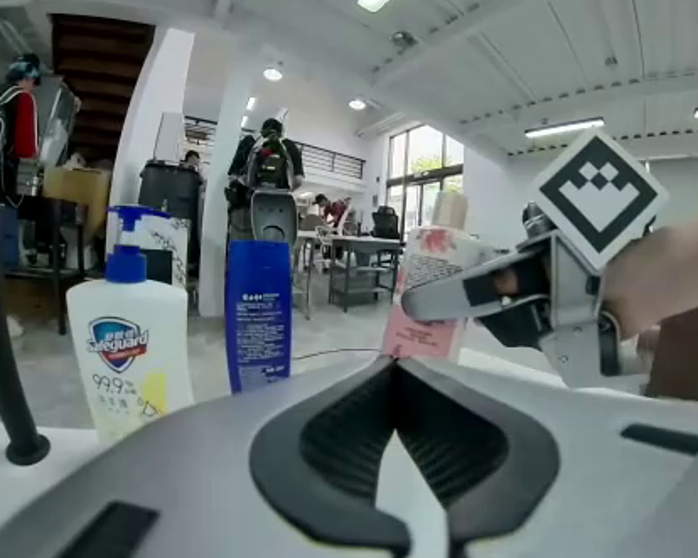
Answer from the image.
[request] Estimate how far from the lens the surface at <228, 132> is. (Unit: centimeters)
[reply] 192.3 centimeters
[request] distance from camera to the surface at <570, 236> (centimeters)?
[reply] 10.7 centimeters
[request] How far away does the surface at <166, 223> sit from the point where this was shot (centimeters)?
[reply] 151.1 centimeters
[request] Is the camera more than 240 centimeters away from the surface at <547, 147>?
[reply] yes
